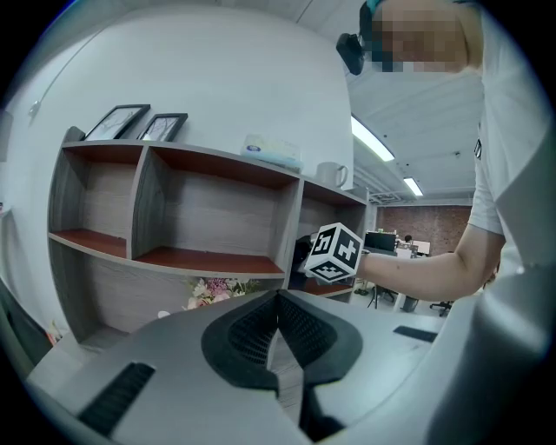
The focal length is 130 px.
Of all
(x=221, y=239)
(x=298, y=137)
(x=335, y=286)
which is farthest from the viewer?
(x=298, y=137)

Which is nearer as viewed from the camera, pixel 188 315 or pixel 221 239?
pixel 188 315

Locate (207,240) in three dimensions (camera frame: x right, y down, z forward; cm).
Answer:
(-18.9, 4.7, 32.4)

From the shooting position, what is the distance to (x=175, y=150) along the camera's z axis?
0.18 meters

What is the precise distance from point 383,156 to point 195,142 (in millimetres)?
2451

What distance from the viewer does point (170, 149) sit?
176 millimetres

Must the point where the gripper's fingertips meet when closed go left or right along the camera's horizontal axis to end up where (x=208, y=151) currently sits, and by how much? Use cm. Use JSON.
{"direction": "left", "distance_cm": 12.9}

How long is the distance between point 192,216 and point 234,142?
0.24 metres

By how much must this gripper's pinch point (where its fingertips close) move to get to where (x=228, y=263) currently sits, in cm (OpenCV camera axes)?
(-11.7, 3.6, 16.0)

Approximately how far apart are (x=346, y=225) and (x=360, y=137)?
1.75 metres

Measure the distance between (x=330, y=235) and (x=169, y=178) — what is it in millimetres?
396

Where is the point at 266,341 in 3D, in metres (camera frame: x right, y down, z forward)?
(-0.009, 0.096, 0.084)

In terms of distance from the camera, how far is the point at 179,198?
292 mm

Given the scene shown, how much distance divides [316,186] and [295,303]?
27.1 cm

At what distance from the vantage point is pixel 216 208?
1.087ft

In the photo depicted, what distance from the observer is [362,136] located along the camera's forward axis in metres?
1.37

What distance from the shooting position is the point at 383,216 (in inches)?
168.16

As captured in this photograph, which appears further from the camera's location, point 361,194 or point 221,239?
point 361,194

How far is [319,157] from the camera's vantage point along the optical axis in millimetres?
452

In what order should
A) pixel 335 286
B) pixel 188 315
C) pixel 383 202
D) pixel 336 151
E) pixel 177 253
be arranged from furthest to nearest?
pixel 383 202 → pixel 336 151 → pixel 335 286 → pixel 177 253 → pixel 188 315

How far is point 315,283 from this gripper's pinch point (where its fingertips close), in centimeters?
32.7

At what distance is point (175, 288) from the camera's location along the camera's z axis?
280 millimetres

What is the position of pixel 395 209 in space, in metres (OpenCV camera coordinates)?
(4.344, -0.511, 3.860)

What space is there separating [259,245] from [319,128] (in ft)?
1.67

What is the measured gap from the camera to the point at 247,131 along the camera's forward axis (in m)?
0.34

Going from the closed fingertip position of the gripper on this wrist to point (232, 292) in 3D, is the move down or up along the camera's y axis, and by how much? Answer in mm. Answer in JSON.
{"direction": "down", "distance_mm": 109}

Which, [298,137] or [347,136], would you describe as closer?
[298,137]
